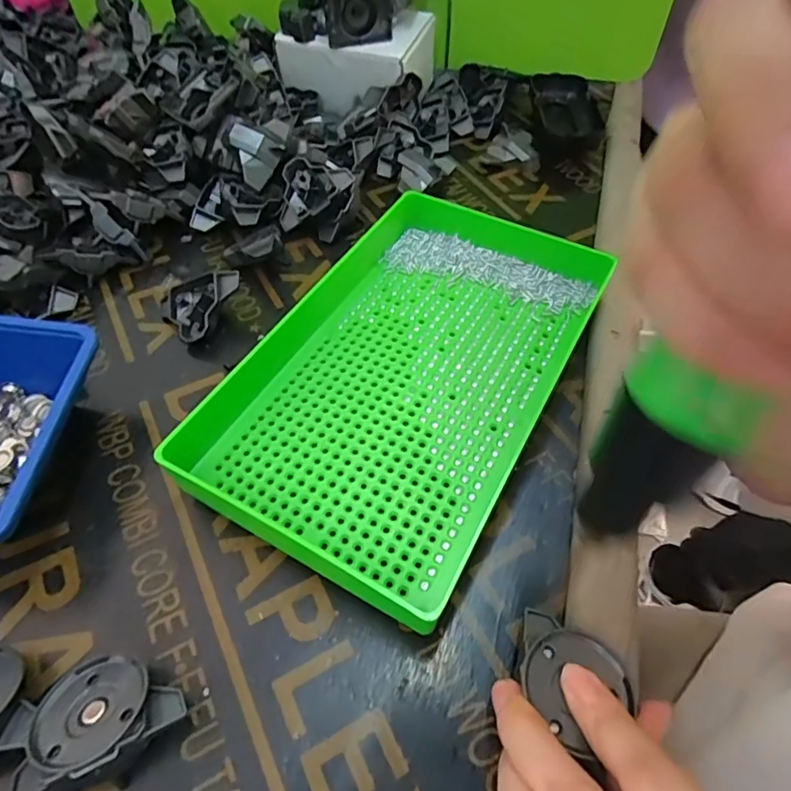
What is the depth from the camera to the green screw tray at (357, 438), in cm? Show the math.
Opposite edges: (463, 205), (288, 556)
Real size across the line of sight: about 22.4 cm
Size in pixels = sqrt((463 - 288)^2 + (556 - 205)^2) = 392 px
Focal length: about 540 px
Distance from the camera = focal length * real size / size in pixels = 540 * 22.4 / 392 = 30.9 cm
